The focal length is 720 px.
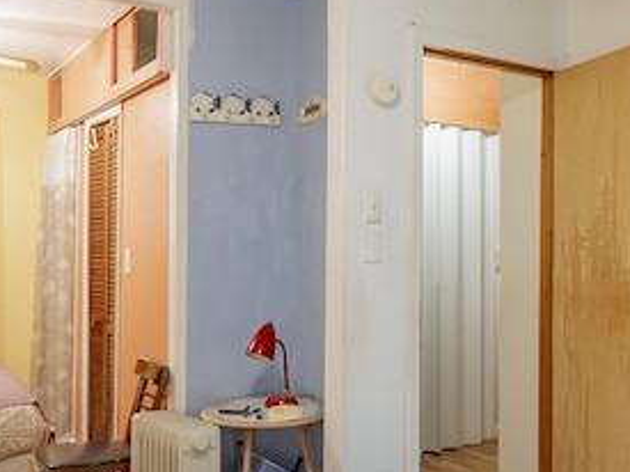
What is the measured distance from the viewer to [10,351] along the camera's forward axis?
5113 mm

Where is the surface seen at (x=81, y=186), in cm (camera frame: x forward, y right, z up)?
(464, -141, 29)

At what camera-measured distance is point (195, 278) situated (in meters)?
3.05

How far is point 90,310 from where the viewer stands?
4499mm

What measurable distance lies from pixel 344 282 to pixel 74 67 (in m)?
2.92

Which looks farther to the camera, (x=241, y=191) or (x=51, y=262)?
(x=51, y=262)

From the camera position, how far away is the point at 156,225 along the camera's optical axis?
3418 mm

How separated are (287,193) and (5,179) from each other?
2766 mm

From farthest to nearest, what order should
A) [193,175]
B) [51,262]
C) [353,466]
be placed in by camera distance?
[51,262] → [193,175] → [353,466]

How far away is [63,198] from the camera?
15.2 ft

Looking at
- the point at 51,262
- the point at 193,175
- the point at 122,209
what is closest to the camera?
the point at 193,175

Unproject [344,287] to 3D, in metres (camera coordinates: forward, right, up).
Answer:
(2.59, 0.11, -0.19)

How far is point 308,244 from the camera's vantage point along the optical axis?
3082 millimetres

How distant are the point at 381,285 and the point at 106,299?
2.12 m

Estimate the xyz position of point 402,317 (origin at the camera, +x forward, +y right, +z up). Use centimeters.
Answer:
(267, 33, -31)

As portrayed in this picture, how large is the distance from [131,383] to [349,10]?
2131 mm

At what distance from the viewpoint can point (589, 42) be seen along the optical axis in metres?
3.02

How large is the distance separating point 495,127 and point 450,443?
212 cm

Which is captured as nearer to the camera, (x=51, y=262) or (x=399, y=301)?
(x=399, y=301)

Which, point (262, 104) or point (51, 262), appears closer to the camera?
point (262, 104)

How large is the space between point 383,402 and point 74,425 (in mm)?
2700

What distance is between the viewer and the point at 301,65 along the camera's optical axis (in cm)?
322

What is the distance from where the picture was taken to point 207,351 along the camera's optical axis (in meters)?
3.05
